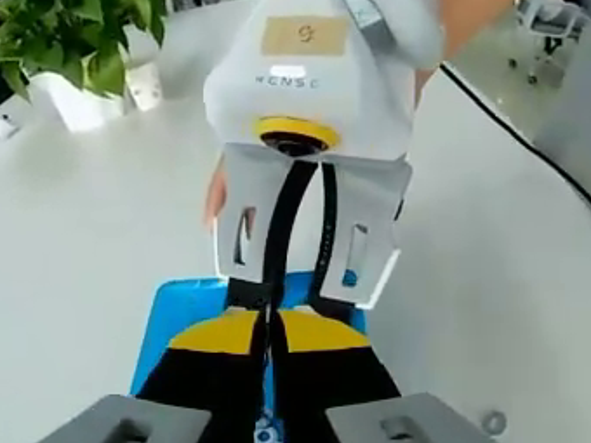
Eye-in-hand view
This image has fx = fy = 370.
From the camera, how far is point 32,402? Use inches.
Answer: 7.8
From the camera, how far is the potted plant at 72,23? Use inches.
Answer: 15.3
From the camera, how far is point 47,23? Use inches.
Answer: 14.2
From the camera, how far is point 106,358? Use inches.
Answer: 9.2
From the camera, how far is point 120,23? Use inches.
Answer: 17.2
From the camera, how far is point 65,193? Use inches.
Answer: 15.9
